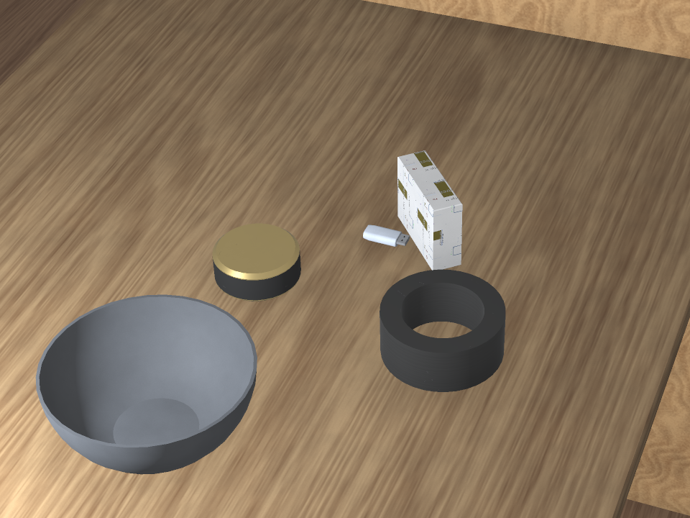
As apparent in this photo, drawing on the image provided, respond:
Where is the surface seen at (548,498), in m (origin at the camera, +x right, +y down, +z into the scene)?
(0.170, 0.200, 1.313)

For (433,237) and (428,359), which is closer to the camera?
(428,359)

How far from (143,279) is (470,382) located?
13.82 inches

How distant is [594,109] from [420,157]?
0.936 ft

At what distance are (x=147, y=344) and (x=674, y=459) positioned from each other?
105.0cm

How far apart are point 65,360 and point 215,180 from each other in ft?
1.157

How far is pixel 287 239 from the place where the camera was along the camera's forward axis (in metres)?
1.533

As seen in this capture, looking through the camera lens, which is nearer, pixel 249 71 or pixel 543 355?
pixel 543 355

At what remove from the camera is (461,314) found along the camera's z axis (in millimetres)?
1474

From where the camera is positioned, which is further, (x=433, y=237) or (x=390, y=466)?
(x=433, y=237)

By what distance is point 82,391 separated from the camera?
139.1 cm

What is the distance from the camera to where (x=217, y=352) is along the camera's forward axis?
1406mm

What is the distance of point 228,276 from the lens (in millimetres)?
1503

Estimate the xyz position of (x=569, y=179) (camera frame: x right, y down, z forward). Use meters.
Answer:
(0.236, -0.083, 1.652)

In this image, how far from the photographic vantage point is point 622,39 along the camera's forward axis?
1843 mm

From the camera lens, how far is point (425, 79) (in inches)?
71.17

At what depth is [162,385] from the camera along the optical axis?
142.0 cm

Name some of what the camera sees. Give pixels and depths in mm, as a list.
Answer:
- box (429, 211): 1506 mm
- plug (385, 236): 1573 mm
